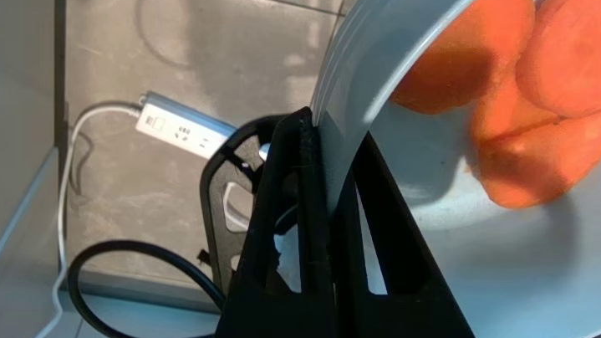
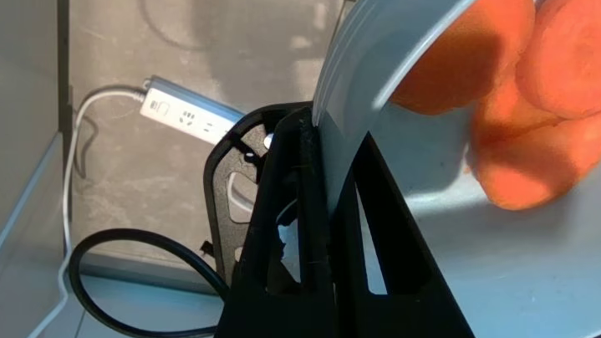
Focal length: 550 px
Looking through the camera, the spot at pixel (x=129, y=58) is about 78.4 cm away.
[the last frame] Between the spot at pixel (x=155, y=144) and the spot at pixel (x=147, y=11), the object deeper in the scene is the spot at pixel (x=155, y=144).
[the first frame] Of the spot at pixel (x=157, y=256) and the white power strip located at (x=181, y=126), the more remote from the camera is the spot at pixel (x=157, y=256).
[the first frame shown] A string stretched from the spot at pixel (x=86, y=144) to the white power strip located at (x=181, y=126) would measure 17.5 cm.
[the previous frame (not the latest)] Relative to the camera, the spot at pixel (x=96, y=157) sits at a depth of 87.6 cm.
